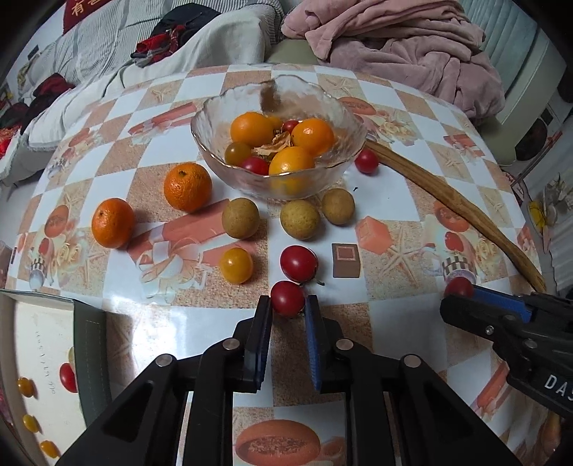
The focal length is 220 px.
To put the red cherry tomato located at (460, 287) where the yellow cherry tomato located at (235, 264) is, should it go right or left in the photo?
Left
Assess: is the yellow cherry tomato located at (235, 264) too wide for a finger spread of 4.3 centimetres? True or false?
False
